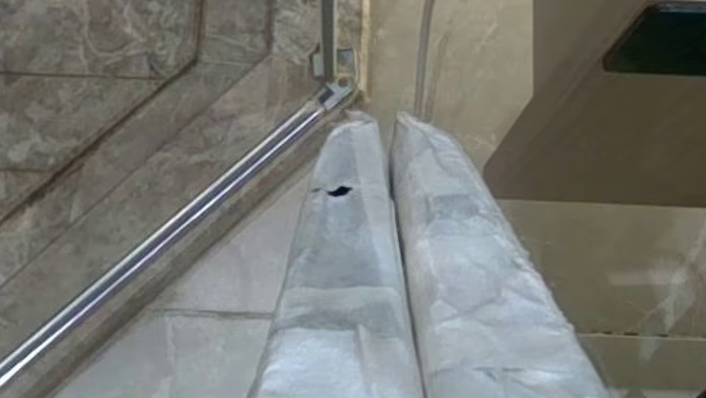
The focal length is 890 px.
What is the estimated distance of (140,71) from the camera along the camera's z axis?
68.1 centimetres

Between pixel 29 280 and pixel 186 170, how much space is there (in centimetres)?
13.9

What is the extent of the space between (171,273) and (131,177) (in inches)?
3.13

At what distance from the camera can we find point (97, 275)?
0.63 m

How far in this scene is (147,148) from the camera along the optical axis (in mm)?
665

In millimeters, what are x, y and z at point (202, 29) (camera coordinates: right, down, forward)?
(-121, -135, 693)

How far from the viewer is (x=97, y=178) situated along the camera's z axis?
658 millimetres

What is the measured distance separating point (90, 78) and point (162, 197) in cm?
11.7

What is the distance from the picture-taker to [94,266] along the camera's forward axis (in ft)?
2.07

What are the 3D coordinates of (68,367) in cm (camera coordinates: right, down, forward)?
(-20.6, 12.1, 62.5)

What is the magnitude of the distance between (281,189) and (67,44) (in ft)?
0.68

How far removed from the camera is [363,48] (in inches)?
26.71

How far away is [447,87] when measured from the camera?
0.70 meters

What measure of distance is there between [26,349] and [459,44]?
1.322ft

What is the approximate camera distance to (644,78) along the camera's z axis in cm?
28.6

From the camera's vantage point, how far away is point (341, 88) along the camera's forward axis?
0.66 meters

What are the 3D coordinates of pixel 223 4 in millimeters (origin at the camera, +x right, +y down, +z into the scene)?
(-106, -156, 701)

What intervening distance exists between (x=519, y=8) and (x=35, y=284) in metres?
0.43
